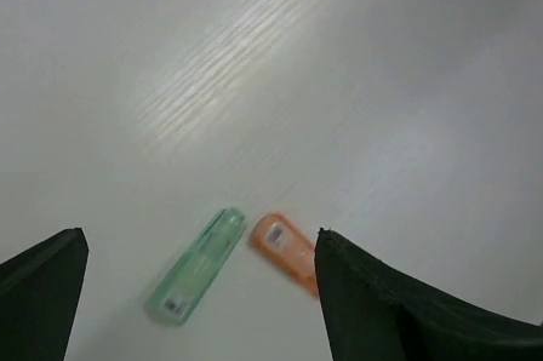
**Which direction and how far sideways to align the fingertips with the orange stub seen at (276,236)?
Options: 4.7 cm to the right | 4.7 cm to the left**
4.7 cm to the right

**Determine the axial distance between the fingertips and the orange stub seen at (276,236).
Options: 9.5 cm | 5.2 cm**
9.5 cm

